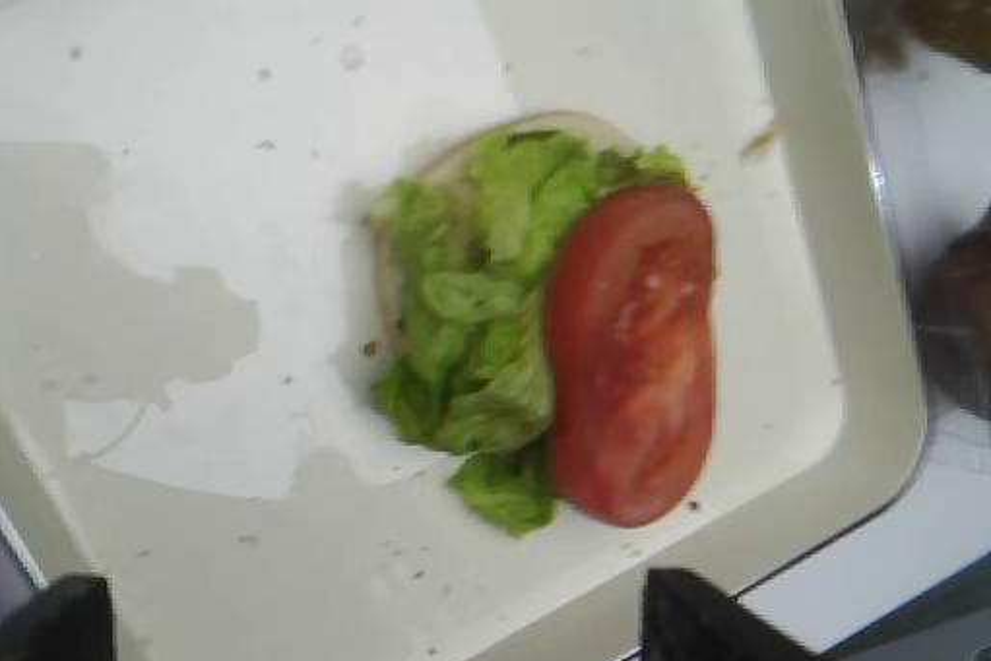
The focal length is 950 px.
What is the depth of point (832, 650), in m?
0.342
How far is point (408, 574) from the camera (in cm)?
27.5
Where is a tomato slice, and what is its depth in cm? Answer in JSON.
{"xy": [631, 349], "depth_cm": 23.8}
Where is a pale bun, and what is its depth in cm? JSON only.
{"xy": [596, 130], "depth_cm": 24.9}
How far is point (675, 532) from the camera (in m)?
0.302
